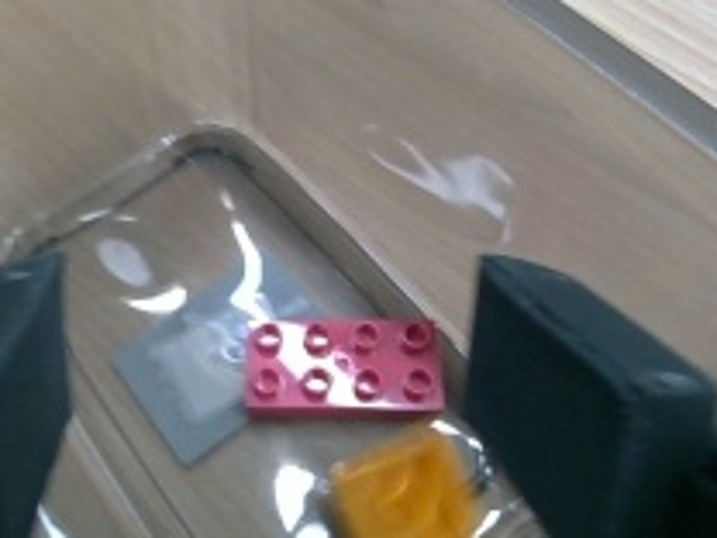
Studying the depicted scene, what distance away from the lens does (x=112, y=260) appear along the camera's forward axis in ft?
0.921

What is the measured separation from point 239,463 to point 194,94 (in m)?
0.154

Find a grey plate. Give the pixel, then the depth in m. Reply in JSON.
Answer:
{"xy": [198, 381], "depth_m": 0.258}

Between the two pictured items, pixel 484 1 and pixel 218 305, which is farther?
pixel 218 305

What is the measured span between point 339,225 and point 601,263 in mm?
111

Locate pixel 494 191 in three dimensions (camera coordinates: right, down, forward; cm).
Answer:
(3.8, -2.3, 22.9)

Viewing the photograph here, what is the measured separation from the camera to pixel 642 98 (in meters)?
0.167

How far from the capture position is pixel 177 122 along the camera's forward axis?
31.2 centimetres

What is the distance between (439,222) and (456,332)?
40 millimetres

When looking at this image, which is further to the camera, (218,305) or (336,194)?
(336,194)

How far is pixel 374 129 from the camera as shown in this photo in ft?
0.840

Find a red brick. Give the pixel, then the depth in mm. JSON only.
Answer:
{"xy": [342, 367], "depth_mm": 249}

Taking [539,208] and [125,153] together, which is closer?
[539,208]

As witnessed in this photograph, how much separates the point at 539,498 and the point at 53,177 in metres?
0.256

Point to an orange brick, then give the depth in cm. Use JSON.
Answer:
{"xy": [405, 505], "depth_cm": 22.8}

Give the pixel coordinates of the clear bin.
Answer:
(584, 108)

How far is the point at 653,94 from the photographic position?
0.166 m

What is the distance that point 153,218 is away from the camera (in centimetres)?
29.1

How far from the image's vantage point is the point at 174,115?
0.310 metres

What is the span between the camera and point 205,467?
0.802ft

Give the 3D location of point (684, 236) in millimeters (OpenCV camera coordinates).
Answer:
(68, -7, 176)
